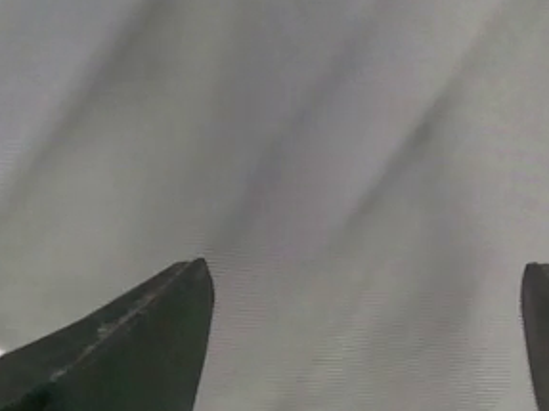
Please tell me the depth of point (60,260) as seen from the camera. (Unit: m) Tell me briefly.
The range from the camera to point (60,260) is 0.200 m.
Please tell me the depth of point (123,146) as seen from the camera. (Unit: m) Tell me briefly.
The range from the camera to point (123,146) is 0.190 m.
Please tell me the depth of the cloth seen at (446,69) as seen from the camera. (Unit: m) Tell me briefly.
The range from the camera to the cloth seen at (446,69) is 0.187 m.
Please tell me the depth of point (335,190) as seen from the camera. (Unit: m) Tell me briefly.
The range from the camera to point (335,190) is 0.198 m.
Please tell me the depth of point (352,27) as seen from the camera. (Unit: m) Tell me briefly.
The range from the camera to point (352,27) is 0.182 m.
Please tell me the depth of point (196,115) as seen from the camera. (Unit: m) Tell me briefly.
The range from the camera to point (196,115) is 0.188 m.
